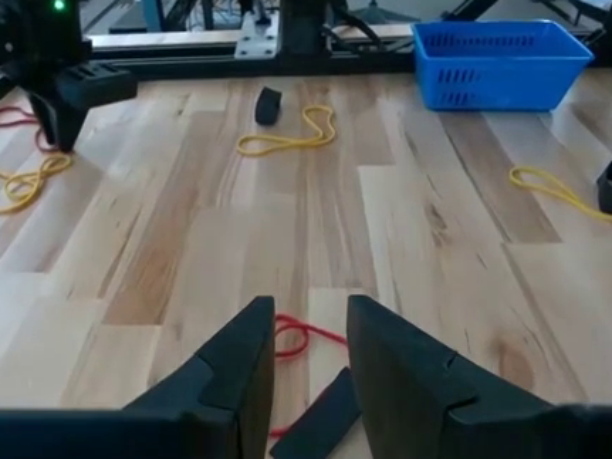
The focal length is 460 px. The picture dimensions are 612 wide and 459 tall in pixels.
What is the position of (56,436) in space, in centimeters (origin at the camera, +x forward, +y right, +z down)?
(3.3, -1.9, 1.6)

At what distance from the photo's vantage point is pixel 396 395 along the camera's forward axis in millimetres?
75

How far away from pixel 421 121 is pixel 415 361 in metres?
0.42

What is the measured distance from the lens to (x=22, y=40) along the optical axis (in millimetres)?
349

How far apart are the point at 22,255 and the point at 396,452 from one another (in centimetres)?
32.7

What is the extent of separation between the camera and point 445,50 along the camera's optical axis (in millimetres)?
532

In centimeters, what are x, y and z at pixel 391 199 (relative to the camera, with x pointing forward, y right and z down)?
(36.6, 6.6, -2.3)

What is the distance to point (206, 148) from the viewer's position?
0.43 meters

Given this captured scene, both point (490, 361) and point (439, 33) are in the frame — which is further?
point (439, 33)

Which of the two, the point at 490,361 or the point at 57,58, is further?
the point at 57,58

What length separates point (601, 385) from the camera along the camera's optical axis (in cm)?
24.2

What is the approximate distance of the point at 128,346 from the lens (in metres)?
0.26

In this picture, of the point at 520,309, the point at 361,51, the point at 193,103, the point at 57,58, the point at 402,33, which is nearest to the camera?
the point at 520,309

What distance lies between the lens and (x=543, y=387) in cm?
24.2

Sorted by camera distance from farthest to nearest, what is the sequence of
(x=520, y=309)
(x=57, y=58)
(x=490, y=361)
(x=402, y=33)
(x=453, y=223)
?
(x=402, y=33) → (x=57, y=58) → (x=453, y=223) → (x=520, y=309) → (x=490, y=361)

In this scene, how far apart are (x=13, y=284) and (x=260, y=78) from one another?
0.37 metres

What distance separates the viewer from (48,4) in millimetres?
346

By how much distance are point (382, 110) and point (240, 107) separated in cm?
15.0

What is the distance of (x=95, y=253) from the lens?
1.046 feet

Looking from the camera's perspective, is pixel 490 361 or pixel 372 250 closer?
pixel 490 361

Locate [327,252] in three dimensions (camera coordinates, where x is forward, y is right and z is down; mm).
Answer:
(320, 14, 16)

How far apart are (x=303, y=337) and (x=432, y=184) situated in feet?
0.60

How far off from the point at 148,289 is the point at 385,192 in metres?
0.20
